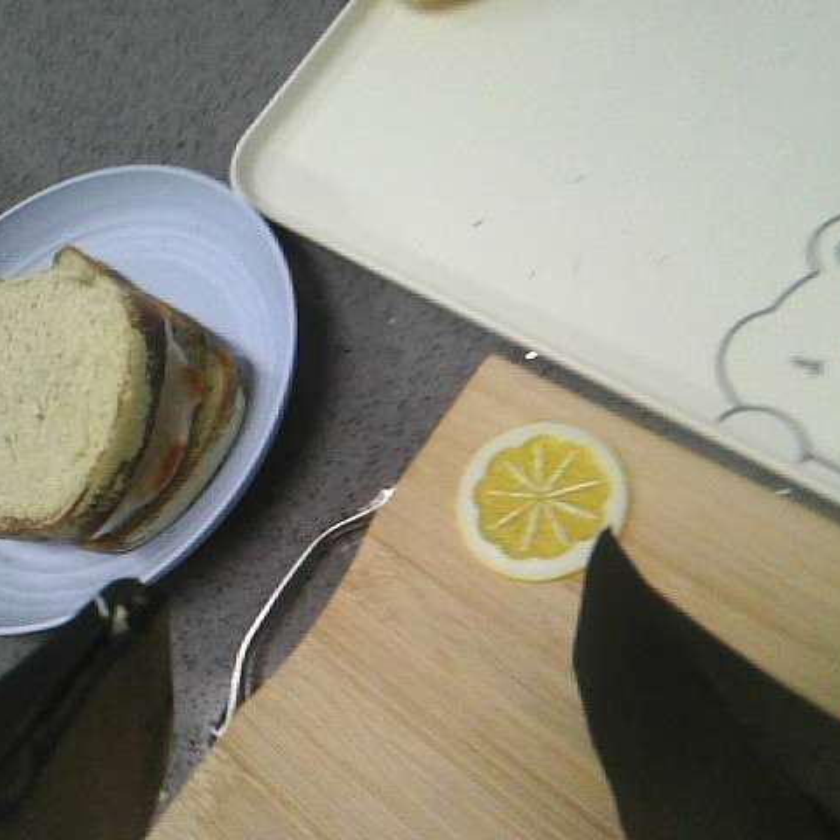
**Is the sandwich within a radius of 40 centimetres around the gripper fingertips? Yes or no?**
yes

